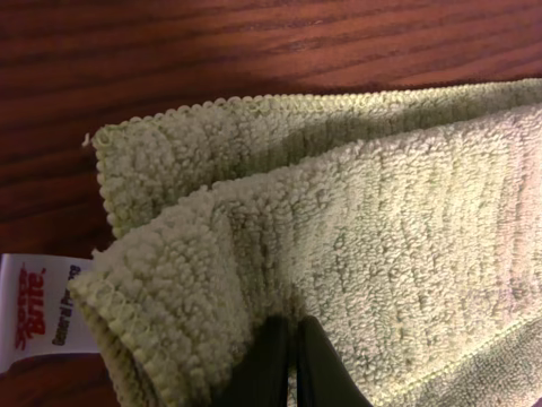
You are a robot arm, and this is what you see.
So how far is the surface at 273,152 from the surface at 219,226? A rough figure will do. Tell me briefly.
Roughly 28 millimetres.
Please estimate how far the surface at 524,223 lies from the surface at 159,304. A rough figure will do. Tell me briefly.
Just about 124 millimetres.
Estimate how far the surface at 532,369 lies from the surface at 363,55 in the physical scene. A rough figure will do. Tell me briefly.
That's roughly 123 millimetres.
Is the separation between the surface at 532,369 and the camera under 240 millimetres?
Yes
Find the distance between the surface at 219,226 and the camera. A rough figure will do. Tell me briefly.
That's 78 millimetres.
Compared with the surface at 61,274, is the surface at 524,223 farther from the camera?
Yes
